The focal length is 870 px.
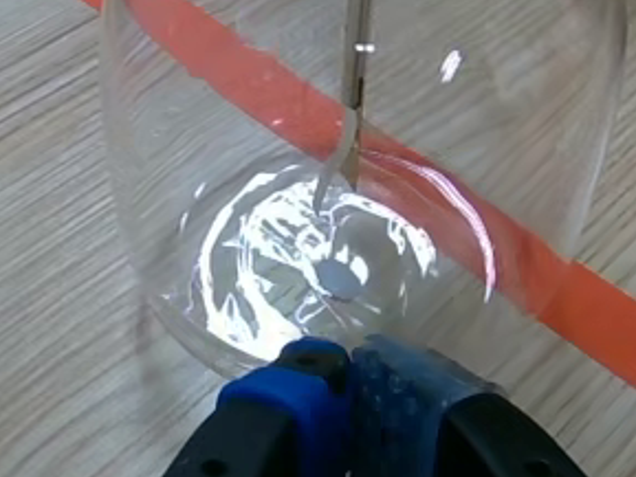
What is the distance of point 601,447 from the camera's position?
0.17m

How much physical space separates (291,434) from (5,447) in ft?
0.26

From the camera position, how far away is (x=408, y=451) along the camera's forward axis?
4.90 inches

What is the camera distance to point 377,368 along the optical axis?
0.448ft

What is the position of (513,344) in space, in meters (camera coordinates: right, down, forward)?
(0.042, 0.023, 0.187)

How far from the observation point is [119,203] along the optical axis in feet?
0.69

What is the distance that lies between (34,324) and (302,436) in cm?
8.9

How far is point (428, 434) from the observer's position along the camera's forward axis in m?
0.12

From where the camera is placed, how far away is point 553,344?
18.7 centimetres

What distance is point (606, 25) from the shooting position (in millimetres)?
239

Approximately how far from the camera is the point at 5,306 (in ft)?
0.63

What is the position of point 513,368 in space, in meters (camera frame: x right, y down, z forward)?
(0.041, 0.028, 0.182)

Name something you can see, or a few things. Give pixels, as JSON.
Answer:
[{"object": "flask", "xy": [364, 104]}]

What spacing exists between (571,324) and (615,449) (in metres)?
0.03

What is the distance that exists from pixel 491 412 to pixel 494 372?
0.214ft
